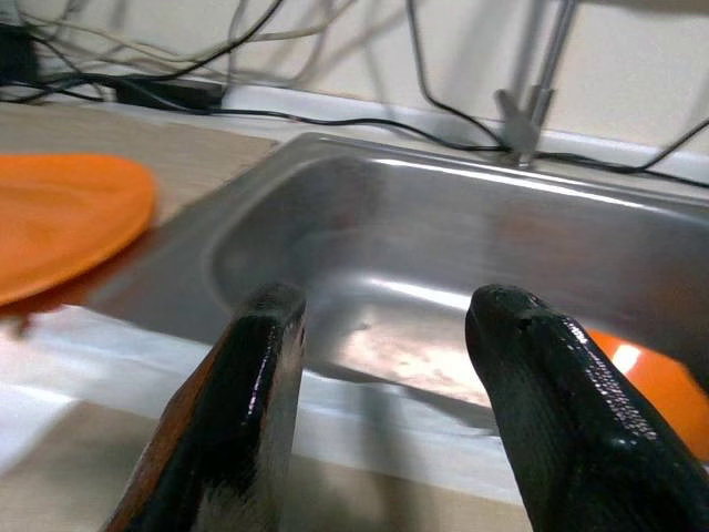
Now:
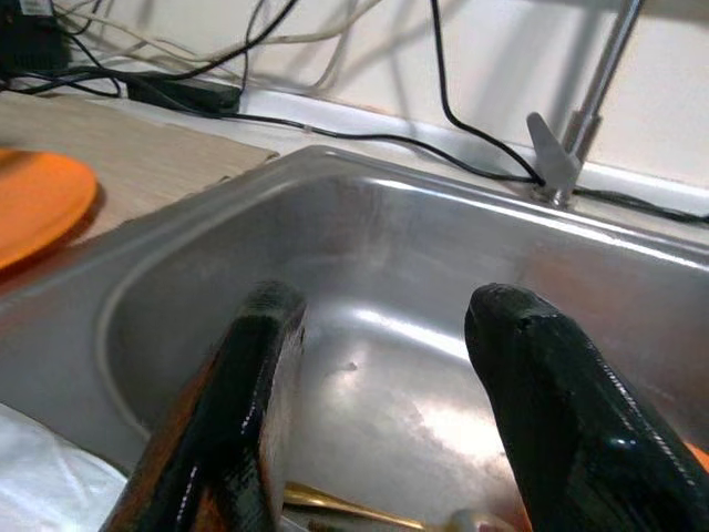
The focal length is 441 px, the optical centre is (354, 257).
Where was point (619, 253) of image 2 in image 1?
[579, 202]
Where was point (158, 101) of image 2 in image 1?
[147, 102]
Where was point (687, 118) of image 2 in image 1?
[620, 86]
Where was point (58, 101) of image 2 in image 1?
[52, 108]
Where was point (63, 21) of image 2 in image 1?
[31, 29]
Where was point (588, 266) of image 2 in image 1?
[555, 216]
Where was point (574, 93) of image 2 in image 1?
[529, 71]
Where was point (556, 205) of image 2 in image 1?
[522, 168]
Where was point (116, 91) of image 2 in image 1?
[100, 95]
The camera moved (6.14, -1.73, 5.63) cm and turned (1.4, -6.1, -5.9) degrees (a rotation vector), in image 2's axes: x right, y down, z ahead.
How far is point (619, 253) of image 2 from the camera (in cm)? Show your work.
In image 1: (579, 202)
Lens distortion: small
Corrected for the turn = (579, 202) rotated by (-1.4, 6.1, 5.9) degrees = (645, 237)
Parallax in x = 645 - 619 = 26 px
Pixels from centre = 645 - 354 = 291 px
Depth = (focal length * move right - pixels from centre * move ahead) / parallax = (441 * 6.14 - 291 * 5.63) / 26 = (2707.74 - 1638.33) / 26 = 1069.41 / 26 = 41.1 cm
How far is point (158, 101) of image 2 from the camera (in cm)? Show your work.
In image 1: (147, 102)
Lens distortion: small
Corrected for the turn = (147, 102) rotated by (-1.4, 6.1, 5.9) degrees = (219, 103)
Parallax in x = 219 - 158 = 61 px
Pixels from centre = 219 - 354 = -135 px
Depth = (focal length * move right - pixels from centre * move ahead) / parallax = (441 * 6.14 - (-135) * 5.63) / 61 = (2707.74 - (-760.05)) / 61 = 3467.79 / 61 = 56.8 cm
